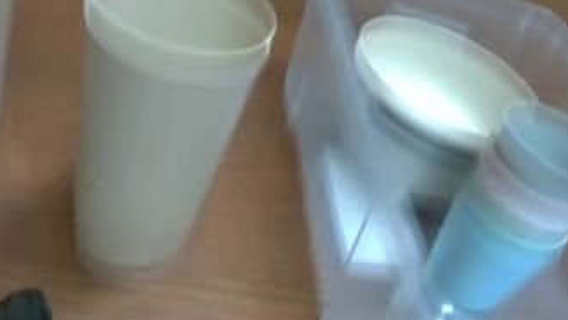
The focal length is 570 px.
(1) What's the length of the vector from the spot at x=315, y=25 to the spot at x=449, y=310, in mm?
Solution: 277 mm
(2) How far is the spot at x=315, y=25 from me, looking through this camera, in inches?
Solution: 17.7 in
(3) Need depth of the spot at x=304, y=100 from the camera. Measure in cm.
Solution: 49.2 cm
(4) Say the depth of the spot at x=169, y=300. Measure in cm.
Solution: 35.1 cm
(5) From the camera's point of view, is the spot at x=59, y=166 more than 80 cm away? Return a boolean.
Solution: false
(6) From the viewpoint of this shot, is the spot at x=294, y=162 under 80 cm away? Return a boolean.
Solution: true
